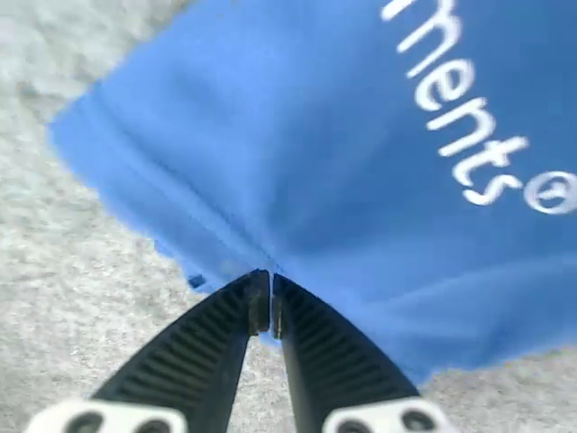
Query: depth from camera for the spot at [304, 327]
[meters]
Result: In camera coordinates, the spot at [304, 327] has a depth of 0.106 meters.
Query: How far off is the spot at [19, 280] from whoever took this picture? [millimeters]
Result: The spot at [19, 280] lies at roughly 167 millimeters from the camera.
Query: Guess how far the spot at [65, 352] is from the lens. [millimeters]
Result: The depth of the spot at [65, 352] is 192 millimeters.
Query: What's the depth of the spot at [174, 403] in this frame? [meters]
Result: From where the picture was taken, the spot at [174, 403] is about 0.079 meters away.
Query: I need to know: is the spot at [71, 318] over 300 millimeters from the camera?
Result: No.
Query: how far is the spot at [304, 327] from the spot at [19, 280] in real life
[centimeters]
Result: The spot at [19, 280] and the spot at [304, 327] sit about 13.1 centimeters from each other.
